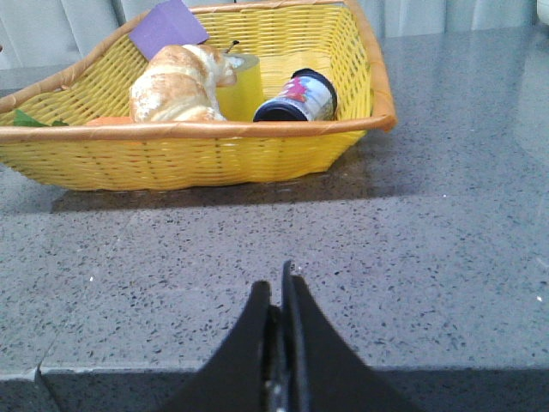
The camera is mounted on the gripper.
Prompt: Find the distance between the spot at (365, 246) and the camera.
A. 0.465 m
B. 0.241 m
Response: B

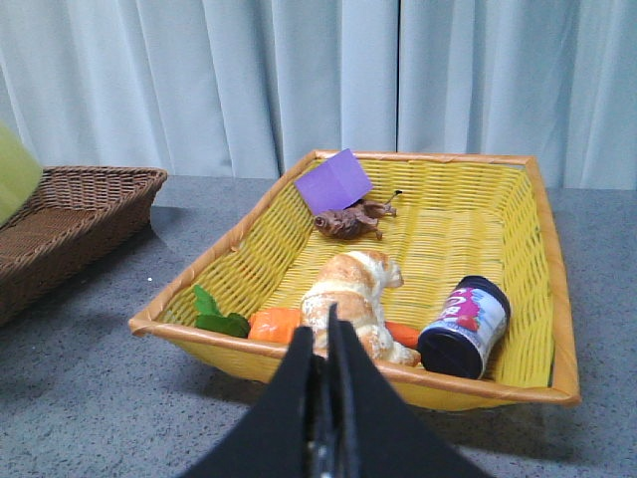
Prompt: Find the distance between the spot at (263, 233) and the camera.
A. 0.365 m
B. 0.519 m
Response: B

